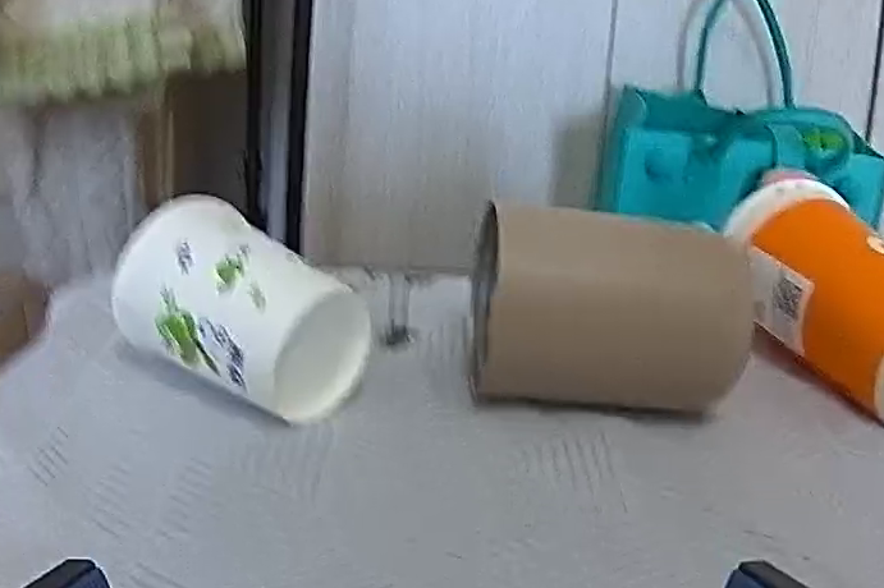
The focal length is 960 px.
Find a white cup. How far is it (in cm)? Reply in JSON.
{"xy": [241, 324], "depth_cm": 32.8}
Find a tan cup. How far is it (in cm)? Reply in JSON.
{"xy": [614, 324], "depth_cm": 34.4}
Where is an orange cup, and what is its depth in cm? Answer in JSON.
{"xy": [864, 320], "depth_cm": 37.4}
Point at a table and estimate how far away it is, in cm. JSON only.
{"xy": [395, 555], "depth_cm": 27.3}
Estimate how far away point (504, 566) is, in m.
0.272
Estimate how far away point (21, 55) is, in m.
0.679
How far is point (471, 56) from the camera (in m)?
1.028
